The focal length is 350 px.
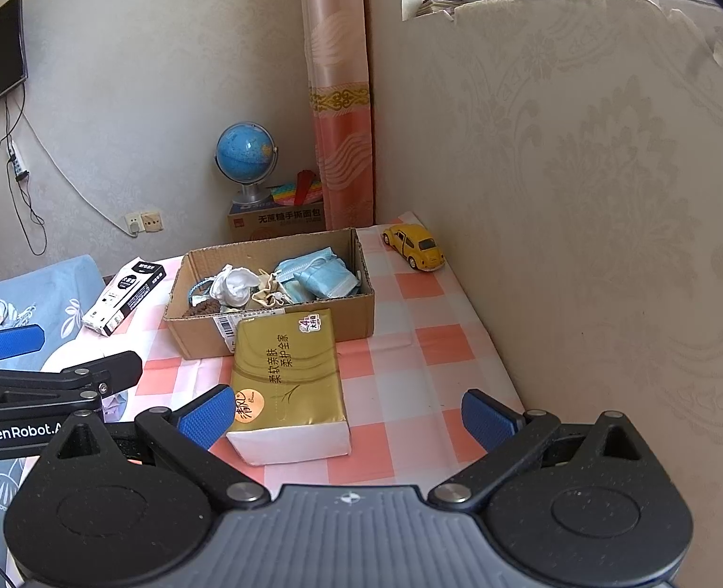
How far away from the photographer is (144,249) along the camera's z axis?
133.8cm

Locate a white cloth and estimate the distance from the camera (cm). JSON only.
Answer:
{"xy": [234, 282], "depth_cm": 35.9}

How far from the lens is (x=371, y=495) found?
55 millimetres

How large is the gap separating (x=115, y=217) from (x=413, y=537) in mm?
1613

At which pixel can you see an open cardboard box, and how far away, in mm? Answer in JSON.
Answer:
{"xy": [196, 339], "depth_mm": 349}

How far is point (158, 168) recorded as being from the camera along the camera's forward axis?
1148 millimetres

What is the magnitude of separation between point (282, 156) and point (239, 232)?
0.345 metres

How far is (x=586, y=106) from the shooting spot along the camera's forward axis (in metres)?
0.183

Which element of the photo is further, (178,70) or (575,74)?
(178,70)

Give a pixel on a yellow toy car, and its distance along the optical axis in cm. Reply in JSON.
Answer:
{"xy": [416, 247], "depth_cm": 48.2}

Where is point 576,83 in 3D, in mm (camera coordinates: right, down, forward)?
(154, -152, 184)

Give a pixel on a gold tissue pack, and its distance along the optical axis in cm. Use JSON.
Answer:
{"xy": [286, 377], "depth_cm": 27.9}

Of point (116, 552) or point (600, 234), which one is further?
point (600, 234)

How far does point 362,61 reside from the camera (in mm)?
745

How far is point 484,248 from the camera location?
1.279 ft

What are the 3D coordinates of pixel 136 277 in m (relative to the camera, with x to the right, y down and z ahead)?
(-0.359, -0.029, 0.482)

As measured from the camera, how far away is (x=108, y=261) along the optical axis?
1322 mm

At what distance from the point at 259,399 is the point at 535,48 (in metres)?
0.368

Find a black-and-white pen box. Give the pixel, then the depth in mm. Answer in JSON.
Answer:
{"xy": [125, 292], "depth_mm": 457}

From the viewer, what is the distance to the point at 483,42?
0.927 ft

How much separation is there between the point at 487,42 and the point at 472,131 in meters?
0.113

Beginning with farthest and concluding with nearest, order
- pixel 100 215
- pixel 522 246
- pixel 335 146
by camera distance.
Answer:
pixel 100 215 > pixel 335 146 > pixel 522 246
